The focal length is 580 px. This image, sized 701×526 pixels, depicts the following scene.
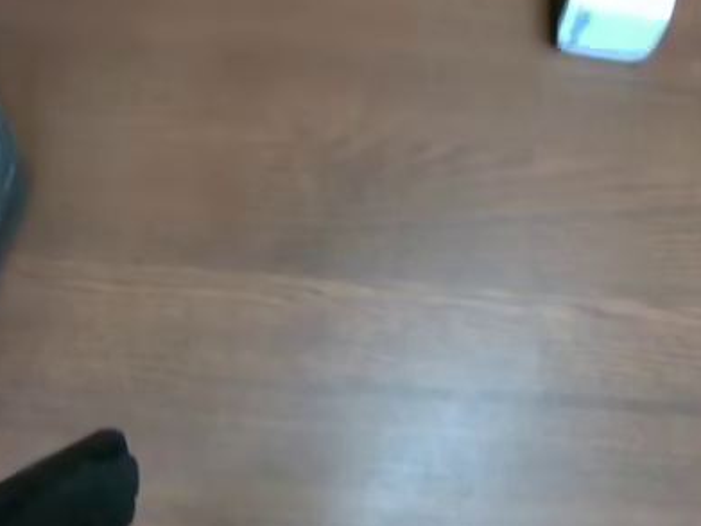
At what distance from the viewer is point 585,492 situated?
14.09 inches

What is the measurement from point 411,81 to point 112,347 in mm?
305

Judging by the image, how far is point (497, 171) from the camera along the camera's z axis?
17.84 inches

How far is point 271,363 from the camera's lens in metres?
0.39

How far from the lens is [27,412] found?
0.38m

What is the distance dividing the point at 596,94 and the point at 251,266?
0.33 metres

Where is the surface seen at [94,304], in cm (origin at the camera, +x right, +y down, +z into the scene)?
(-16.8, 2.7, 40.7)

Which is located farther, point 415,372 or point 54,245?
point 54,245

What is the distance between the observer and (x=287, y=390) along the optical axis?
1.260 feet

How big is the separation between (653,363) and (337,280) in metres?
0.23

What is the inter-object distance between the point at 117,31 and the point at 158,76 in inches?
2.35

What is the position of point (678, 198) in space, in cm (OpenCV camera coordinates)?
(26.8, -5.3, 44.5)

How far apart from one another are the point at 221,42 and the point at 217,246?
0.619 feet

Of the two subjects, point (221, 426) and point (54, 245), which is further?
point (54, 245)

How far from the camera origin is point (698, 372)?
389 mm

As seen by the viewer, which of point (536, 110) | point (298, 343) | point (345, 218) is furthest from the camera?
point (536, 110)

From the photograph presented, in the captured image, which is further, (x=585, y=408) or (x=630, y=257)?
(x=630, y=257)

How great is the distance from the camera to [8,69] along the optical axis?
1.588ft

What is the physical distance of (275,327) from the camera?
40.1 cm

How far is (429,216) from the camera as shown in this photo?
43.6cm

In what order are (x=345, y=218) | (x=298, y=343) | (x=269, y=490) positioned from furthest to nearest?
(x=345, y=218) > (x=298, y=343) > (x=269, y=490)

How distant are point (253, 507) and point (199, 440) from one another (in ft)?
0.17

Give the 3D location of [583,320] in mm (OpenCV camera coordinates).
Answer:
(168, 41, 404)
